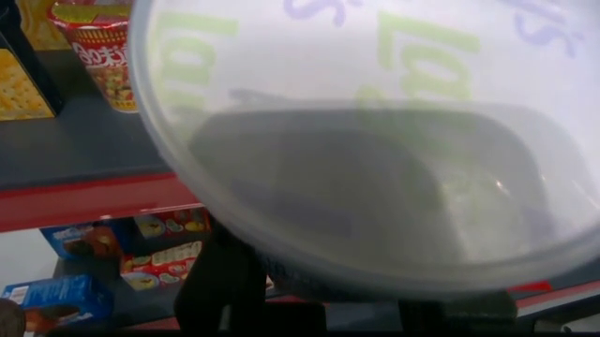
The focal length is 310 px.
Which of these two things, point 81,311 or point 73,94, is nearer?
point 73,94

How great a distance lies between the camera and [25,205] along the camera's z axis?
27.4 centimetres

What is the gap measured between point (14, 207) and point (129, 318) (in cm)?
38.3

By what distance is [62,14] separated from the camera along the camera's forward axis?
0.264 metres

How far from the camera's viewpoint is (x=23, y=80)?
29.1 centimetres

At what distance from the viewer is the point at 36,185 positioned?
0.274 meters

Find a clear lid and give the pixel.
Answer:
(355, 140)

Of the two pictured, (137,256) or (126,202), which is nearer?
(126,202)

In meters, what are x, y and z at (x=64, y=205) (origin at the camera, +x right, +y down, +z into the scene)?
(-0.217, 0.029, 0.283)

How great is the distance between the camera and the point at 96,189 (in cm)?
28.4

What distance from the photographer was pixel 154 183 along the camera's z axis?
293 mm

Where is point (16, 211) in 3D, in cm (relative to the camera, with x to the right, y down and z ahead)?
(-25.3, 3.3, 27.4)

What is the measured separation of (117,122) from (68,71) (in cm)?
12.8

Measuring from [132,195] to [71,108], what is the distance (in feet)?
0.458

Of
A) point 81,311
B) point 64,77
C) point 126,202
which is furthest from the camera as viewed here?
point 81,311

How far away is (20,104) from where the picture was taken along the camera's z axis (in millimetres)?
307

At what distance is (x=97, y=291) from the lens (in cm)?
53.9

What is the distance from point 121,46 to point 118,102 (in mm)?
69
